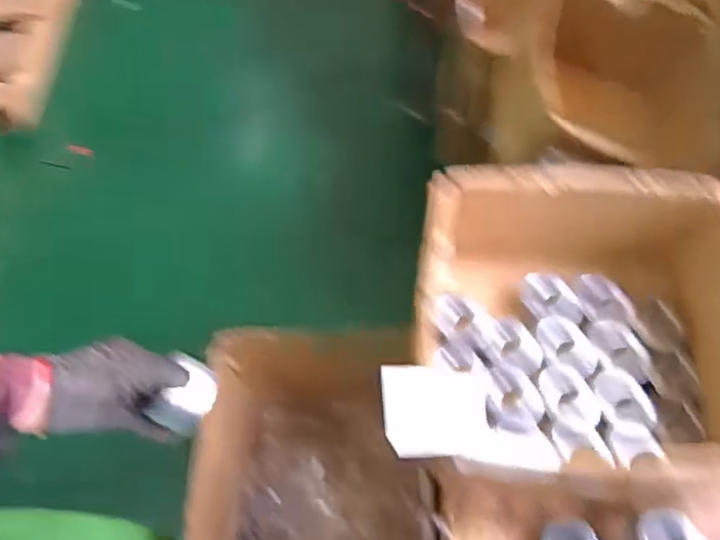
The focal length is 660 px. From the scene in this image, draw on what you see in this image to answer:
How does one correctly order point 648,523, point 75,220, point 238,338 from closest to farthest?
point 648,523 < point 238,338 < point 75,220

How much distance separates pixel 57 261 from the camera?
1.922 m

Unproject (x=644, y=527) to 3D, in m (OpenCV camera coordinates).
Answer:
(0.284, 0.257, 0.648)

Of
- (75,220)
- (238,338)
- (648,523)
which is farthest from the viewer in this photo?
(75,220)

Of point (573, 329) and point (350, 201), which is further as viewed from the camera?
point (350, 201)

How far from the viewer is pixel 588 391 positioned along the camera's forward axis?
29.65 inches

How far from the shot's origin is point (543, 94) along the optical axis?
46.11 inches

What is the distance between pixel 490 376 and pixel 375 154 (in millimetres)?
1489

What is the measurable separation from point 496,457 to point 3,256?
5.549 ft

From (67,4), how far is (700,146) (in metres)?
1.881

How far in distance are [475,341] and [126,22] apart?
182.4 cm

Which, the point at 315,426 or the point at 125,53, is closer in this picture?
the point at 315,426

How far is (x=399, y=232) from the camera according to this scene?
2049 millimetres

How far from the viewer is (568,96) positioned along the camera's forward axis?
1.271 m

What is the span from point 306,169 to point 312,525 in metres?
1.401

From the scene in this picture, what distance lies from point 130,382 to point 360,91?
1.832 m

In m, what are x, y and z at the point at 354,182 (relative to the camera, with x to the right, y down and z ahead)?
(-0.016, -0.277, 2.124)

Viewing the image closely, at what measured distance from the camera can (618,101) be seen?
1.227 meters

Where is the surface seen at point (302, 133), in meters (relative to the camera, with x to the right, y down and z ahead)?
(-0.194, -0.460, 2.263)

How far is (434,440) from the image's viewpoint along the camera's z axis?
23.44 inches

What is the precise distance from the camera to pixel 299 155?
223.1cm

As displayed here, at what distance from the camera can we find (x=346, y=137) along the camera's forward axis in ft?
7.292
